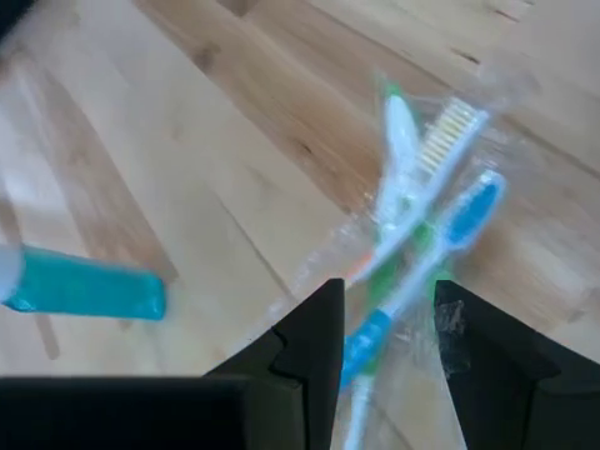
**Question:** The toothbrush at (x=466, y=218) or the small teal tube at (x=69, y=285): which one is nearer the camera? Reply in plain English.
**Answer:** Comparing the toothbrush at (x=466, y=218) and the small teal tube at (x=69, y=285), the smaller distance from the camera belongs to the toothbrush.

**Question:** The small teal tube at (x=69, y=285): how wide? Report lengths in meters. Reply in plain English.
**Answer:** A grasp on the small teal tube at (x=69, y=285) requires a jaw opening of about 0.024 m.

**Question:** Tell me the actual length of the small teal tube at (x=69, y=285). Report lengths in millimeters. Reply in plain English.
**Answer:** End to end, the small teal tube at (x=69, y=285) spans about 68 mm.

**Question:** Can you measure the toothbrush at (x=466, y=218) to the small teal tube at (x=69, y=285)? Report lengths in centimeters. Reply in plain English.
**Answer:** The distance from the toothbrush at (x=466, y=218) to the small teal tube at (x=69, y=285) is 16.8 cm.

